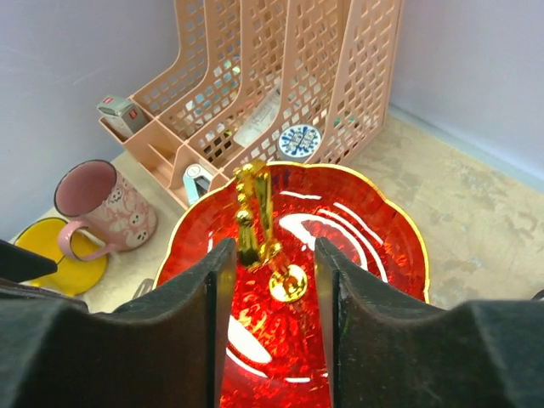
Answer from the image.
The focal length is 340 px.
The yellow mug @ (74,276) and the gold handle differ in distance from the gripper's fingertips, and the farther object is the yellow mug.
From the pink mug @ (123,218), the jaws are off to the right as seen in the photo.
the pink mug @ (123,218) is the destination; in depth from the camera, the gold handle goes farther
